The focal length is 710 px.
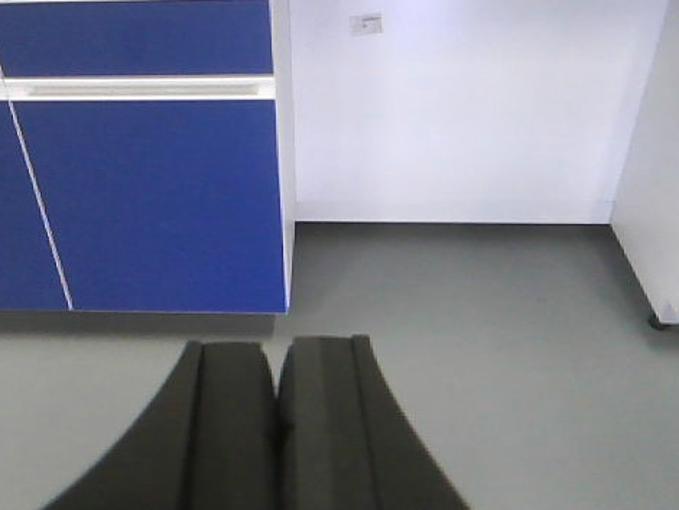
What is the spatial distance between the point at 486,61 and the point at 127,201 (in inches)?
27.67

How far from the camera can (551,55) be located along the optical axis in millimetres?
1326

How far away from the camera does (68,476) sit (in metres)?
1.085

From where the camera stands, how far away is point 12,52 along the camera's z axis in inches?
37.14

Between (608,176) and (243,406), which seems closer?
(243,406)

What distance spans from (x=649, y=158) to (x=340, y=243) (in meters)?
0.611

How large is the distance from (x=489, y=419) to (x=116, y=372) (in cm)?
62.6

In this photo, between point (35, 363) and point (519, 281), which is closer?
point (35, 363)

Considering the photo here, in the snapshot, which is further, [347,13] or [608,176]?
[608,176]

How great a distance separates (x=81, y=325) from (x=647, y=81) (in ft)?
3.723

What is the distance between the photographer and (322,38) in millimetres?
1299

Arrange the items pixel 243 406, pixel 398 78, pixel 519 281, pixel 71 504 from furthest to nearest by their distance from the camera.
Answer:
pixel 519 281 > pixel 398 78 > pixel 243 406 > pixel 71 504

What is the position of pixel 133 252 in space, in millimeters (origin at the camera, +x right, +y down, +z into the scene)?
(-342, -4, 1165)

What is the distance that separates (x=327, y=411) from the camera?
9.8cm

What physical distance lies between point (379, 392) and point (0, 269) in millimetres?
1233

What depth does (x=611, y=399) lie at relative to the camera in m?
1.231

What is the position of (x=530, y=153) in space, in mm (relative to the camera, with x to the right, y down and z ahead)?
(381, -204, 1464)

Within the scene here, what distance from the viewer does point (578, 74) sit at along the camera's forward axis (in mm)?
1350

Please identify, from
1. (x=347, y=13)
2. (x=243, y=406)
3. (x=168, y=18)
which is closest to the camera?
(x=243, y=406)

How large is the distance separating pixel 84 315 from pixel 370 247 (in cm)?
60.2

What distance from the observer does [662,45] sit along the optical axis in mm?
1278

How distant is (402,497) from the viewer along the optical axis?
82 millimetres

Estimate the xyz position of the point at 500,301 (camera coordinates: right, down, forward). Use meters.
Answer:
(0.306, 0.087, 1.411)
